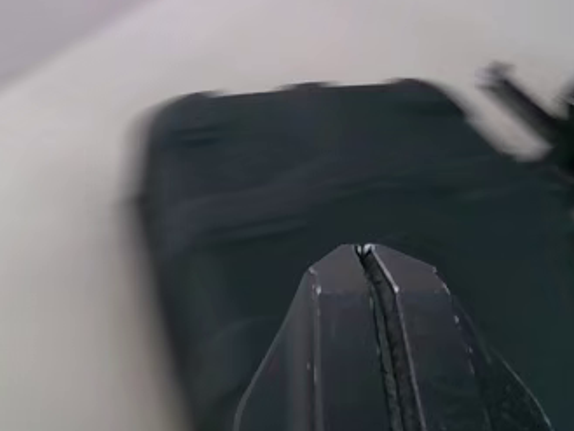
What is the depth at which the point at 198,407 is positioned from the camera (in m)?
0.19

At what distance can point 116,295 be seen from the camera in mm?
263

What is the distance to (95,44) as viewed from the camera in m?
0.41

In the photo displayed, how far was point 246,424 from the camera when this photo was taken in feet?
0.21

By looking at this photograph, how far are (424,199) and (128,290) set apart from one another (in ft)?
0.38

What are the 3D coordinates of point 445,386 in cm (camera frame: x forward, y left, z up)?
(6.4, -1.5, -1.6)

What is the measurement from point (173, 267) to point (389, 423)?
0.558 ft

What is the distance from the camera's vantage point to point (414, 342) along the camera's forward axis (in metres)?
0.07

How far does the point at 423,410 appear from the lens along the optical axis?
0.06 meters

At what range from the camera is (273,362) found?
0.07 meters

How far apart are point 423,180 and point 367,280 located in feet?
0.59

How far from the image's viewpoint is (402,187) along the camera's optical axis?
24.9 cm

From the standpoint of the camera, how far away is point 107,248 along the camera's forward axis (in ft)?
0.92

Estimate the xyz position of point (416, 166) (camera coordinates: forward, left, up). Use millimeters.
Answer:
(260, -49, 18)

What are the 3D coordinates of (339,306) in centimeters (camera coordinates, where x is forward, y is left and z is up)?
(7.3, -0.6, -1.0)
